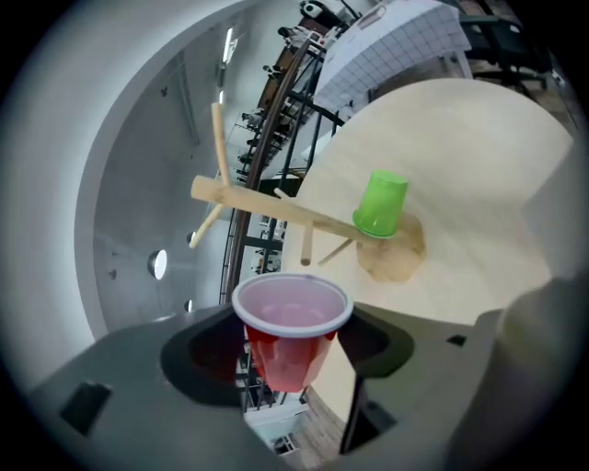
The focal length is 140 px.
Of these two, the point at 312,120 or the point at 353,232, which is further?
the point at 312,120

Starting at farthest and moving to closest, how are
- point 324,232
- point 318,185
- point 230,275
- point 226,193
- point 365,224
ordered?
point 230,275 → point 318,185 → point 324,232 → point 365,224 → point 226,193

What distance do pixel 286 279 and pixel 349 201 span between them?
349mm

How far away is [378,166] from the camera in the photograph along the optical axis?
303 mm

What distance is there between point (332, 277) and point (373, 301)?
138 millimetres

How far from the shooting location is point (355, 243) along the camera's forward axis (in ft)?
1.101

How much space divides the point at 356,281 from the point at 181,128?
5255mm

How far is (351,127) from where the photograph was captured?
1.342 feet

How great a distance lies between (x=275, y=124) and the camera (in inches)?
33.12

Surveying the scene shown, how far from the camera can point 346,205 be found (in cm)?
38.6

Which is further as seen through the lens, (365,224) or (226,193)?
(365,224)

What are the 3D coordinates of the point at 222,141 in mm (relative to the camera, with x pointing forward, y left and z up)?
(92, 57, 76)

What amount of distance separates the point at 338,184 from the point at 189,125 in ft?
17.715

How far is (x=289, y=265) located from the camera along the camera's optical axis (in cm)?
61.7

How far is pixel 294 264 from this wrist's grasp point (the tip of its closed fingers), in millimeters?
475

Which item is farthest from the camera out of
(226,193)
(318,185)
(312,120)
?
(312,120)

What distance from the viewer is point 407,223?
225 millimetres

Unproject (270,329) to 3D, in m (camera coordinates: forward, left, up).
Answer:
(0.061, 0.011, -0.047)

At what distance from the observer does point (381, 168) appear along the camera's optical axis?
29.5 centimetres

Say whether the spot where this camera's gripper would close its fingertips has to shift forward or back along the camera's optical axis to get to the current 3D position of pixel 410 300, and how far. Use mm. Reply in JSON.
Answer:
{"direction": "forward", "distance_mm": 84}

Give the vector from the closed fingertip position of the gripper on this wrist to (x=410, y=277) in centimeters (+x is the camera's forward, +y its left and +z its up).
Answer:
(9.4, -21.1, -2.5)

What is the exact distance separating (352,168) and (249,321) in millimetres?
456

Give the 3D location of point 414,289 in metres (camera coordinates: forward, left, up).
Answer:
(0.193, -0.221, -0.098)

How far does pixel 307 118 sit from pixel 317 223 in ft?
11.263

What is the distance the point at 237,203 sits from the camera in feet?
0.413

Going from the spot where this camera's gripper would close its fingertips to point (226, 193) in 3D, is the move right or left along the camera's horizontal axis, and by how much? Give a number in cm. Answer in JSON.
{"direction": "left", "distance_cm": 6.9}

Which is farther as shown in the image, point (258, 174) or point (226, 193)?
point (258, 174)
